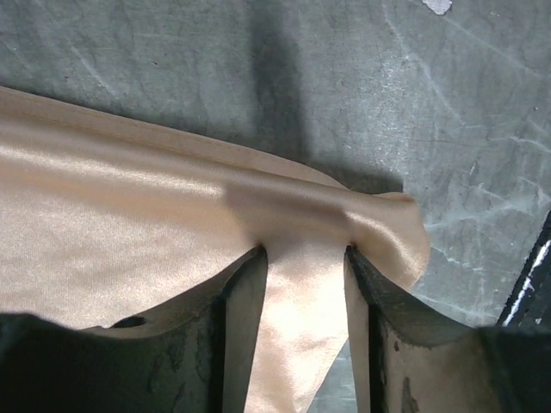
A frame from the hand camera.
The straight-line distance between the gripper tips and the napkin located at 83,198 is 80 mm.
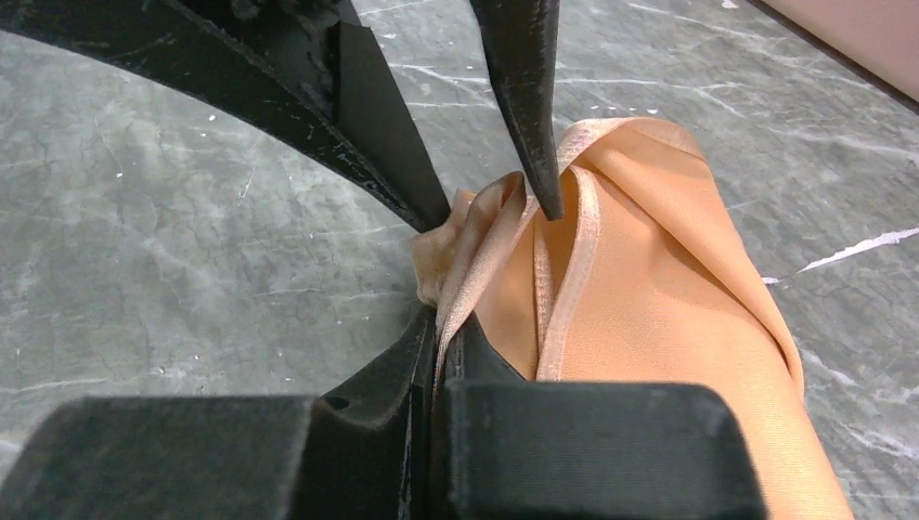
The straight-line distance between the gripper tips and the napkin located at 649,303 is 68 mm.
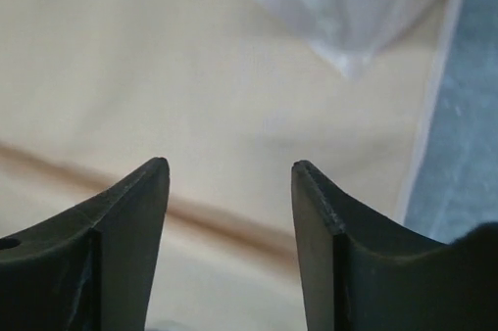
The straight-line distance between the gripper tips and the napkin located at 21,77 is 143 mm.
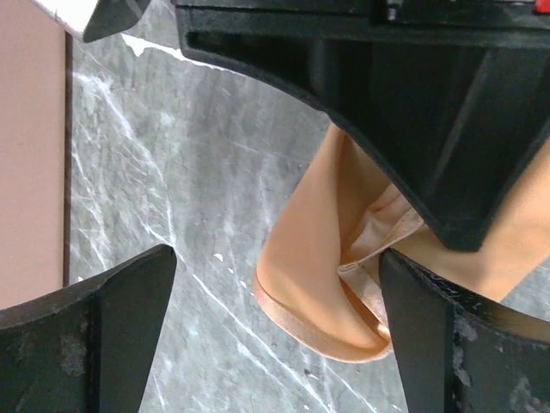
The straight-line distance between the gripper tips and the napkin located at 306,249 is 17 mm.
